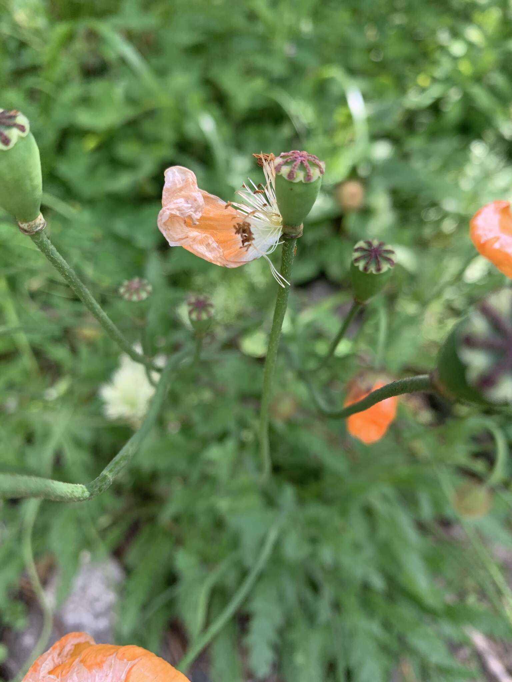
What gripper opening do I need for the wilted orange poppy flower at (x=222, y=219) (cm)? about 2.5 cm
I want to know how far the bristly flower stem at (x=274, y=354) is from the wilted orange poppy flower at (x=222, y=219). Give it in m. about 0.032 m
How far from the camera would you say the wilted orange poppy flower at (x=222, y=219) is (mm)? about 147 mm
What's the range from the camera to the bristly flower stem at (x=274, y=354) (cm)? about 14.4 cm
